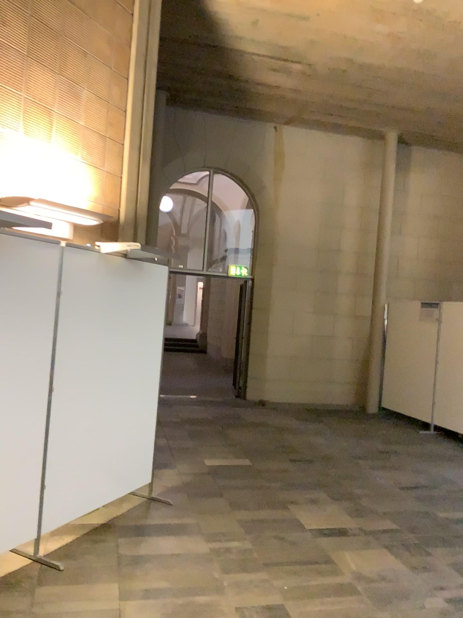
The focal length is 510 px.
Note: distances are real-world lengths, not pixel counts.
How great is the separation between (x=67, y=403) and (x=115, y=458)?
2.49 ft

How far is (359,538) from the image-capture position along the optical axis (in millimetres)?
3680

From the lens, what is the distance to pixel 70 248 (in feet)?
10.6

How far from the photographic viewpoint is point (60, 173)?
11.1 feet

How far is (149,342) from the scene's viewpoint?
13.1 feet

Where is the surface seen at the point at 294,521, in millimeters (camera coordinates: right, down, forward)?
(482, 1660, 3875)

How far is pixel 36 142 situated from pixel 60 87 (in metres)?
0.46

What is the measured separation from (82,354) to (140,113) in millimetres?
1956

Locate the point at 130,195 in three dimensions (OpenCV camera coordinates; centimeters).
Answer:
(-80, -85, 406)

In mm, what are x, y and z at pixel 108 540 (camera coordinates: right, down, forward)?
(-811, 1583, 3396)

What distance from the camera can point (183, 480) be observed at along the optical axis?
4523mm

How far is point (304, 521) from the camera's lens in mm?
3887

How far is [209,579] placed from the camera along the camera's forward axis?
301cm

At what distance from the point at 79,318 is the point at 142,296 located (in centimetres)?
67

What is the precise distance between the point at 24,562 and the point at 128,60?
11.7 ft

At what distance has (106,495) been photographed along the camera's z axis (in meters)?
3.72

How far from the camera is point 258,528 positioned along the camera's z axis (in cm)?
371

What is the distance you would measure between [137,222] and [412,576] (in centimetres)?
319
